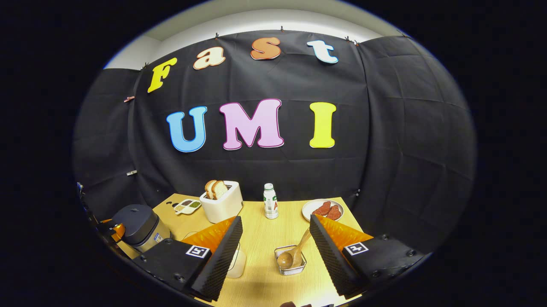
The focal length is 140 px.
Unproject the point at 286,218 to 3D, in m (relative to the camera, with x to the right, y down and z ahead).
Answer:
(0.060, 0.330, 0.577)

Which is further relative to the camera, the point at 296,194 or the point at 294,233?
the point at 296,194

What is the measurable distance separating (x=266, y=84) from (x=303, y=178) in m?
0.69

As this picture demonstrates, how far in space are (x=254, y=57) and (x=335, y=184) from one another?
1.11 metres

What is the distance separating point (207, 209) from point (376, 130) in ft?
3.62

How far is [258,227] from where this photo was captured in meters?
0.53

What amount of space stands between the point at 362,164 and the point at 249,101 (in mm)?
870

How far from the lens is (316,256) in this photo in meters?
0.32

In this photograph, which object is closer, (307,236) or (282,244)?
(307,236)

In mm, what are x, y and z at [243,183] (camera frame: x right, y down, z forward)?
(-193, 191, 833)

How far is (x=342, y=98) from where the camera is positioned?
2.365ft

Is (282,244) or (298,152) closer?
(282,244)

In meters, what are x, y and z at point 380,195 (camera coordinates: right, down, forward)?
(0.722, 0.300, 0.675)

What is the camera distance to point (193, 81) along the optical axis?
661 mm

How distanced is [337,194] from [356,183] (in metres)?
0.17

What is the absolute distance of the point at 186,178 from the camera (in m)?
0.82

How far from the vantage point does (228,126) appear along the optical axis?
753mm

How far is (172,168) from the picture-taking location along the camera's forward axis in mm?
779

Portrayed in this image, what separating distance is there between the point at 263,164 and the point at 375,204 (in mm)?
848

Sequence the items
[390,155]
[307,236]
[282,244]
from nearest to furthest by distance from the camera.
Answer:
[307,236] < [282,244] < [390,155]

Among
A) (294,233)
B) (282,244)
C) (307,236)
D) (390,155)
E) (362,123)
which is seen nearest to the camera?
(307,236)

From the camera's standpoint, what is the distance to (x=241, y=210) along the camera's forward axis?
2.173 feet

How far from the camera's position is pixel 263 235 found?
476mm
